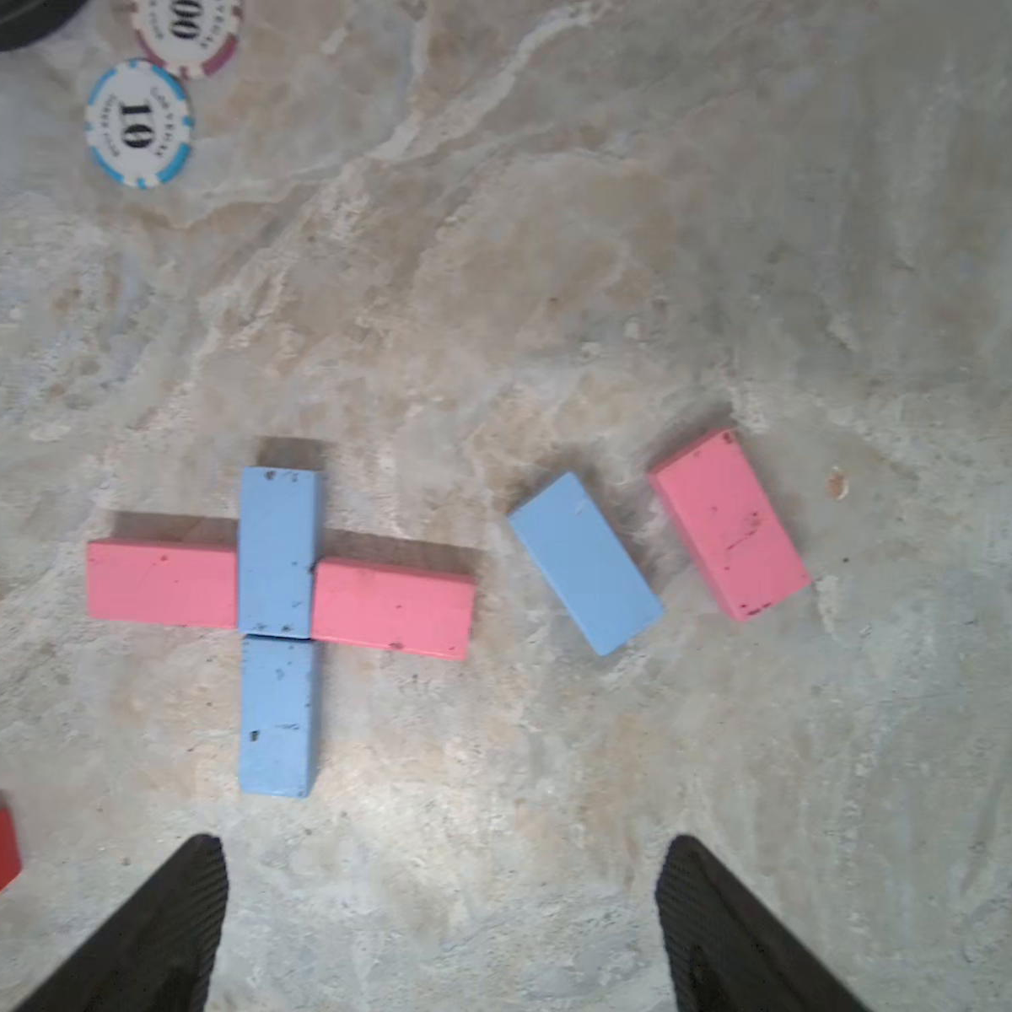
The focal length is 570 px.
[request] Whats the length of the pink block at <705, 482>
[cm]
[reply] Around 6.1 cm, longest side.
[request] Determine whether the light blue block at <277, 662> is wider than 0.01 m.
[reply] Yes
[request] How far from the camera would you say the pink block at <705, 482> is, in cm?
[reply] About 20.2 cm.
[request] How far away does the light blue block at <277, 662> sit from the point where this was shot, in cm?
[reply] It's roughly 22.3 cm from the lens.
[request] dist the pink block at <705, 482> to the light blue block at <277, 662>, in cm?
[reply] Best guess: 17.1 cm.
